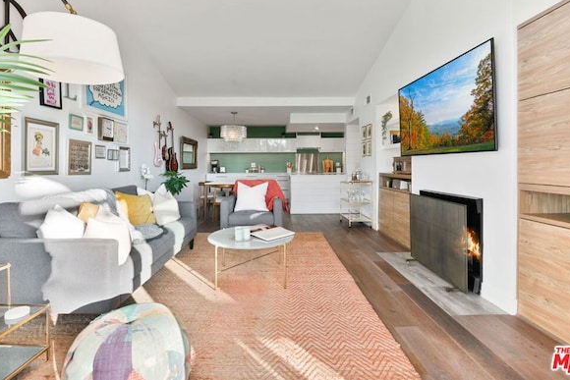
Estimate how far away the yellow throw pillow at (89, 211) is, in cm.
219.3
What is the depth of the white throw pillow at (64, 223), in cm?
189.6
